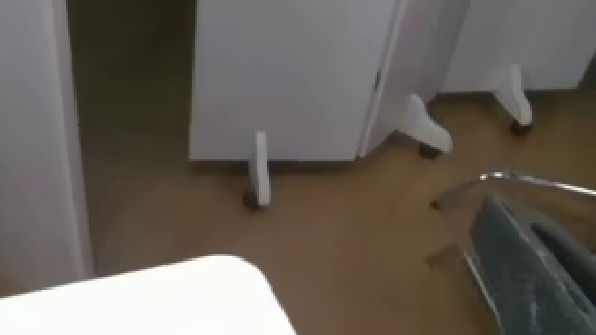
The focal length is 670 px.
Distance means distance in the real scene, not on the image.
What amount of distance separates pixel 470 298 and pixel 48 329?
115.5cm

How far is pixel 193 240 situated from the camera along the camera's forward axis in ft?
4.660

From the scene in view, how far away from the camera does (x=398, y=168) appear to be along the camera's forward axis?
1.691 m

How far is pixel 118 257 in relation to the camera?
135.3 centimetres

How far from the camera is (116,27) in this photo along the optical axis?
2060 millimetres

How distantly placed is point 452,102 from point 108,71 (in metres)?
0.938

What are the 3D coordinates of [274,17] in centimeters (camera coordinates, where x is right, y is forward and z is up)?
(-5.4, 137.6, 29.2)

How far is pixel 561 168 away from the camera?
1.758 metres

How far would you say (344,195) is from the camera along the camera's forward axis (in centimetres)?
159.4

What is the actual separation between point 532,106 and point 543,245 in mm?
1930

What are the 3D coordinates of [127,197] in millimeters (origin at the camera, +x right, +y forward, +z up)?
(-389, 1498, -67)

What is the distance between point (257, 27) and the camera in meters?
1.384

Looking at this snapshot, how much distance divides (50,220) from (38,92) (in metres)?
0.257

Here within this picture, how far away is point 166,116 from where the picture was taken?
1.750 meters

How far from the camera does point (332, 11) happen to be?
1388mm

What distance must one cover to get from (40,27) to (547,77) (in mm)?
1444

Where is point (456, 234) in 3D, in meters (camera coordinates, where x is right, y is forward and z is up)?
(0.331, 1.537, -0.149)

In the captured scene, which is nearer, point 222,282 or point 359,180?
point 222,282

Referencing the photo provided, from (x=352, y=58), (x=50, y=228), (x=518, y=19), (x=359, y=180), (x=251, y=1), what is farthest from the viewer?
(x=518, y=19)

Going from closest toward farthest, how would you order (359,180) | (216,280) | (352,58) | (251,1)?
(216,280) → (251,1) → (352,58) → (359,180)

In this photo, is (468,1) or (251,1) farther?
(468,1)

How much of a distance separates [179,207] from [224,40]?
0.378m

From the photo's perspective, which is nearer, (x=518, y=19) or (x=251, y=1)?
(x=251, y=1)
